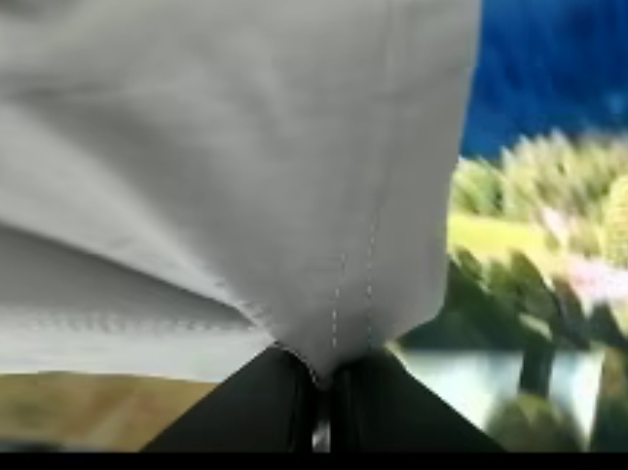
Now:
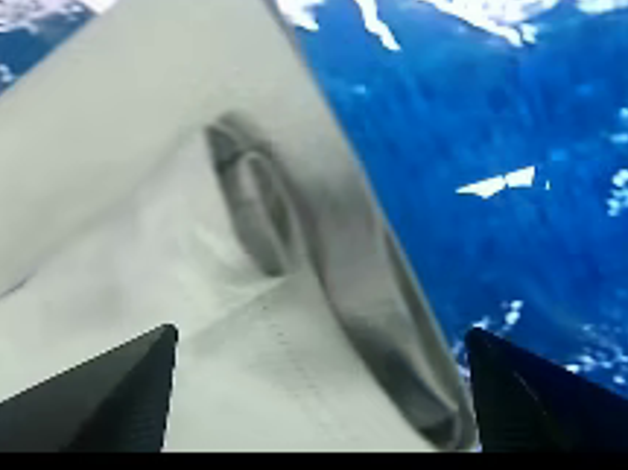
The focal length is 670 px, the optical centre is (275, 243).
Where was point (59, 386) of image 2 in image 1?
on the gripper
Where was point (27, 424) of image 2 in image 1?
on the gripper
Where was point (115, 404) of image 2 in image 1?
on the gripper
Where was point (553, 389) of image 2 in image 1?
on the gripper
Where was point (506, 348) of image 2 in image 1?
on the gripper
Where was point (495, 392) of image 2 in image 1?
on the gripper
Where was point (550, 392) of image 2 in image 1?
on the gripper
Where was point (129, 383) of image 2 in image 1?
on the gripper
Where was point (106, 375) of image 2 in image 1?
on the gripper
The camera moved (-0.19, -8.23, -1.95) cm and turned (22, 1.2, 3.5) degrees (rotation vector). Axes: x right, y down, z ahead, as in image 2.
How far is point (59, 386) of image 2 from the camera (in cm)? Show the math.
Match in image 1: it moves with the camera, so can't triangulate
Estimated depth: about 12.5 cm
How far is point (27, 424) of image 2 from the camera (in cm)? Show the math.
Match in image 1: it moves with the camera, so can't triangulate
Estimated depth: about 10.9 cm
